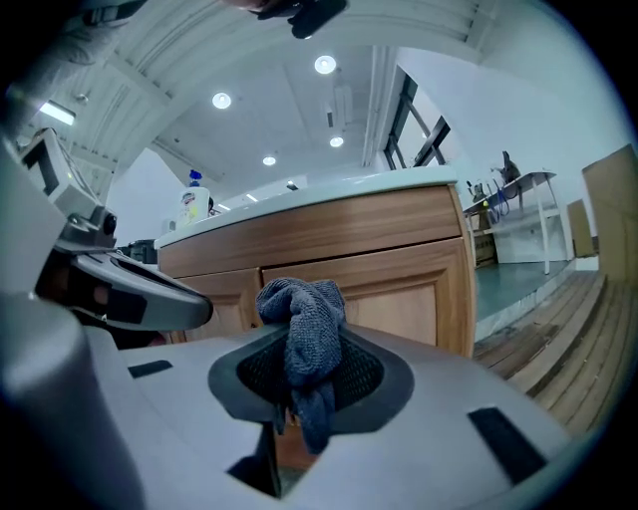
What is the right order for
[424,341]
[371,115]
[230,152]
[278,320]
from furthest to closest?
[230,152] → [371,115] → [424,341] → [278,320]

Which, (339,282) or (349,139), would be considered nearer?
(339,282)

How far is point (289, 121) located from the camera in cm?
412.2

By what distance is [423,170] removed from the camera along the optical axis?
161mm

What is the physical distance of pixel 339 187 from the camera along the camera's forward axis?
182 millimetres

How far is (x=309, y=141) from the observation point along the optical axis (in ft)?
16.896

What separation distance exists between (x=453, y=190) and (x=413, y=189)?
63 mm

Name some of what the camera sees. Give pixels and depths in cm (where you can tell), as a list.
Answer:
- cabinet doors (404,287): 16.7 cm
- bunched cloth (302,317)

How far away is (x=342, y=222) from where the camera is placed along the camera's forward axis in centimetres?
18.2

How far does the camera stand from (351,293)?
176mm

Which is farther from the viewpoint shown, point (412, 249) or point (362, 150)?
point (362, 150)

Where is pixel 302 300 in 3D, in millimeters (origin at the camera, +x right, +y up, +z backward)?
(-9, -28, -84)

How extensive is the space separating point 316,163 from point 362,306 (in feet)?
24.123

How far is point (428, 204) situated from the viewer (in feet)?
0.540

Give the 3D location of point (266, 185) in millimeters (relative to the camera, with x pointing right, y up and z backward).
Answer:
(-2464, 3184, -6801)

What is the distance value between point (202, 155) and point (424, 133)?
7.524 meters

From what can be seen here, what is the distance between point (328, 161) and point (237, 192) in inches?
189.27

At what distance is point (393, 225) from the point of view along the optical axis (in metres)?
0.171
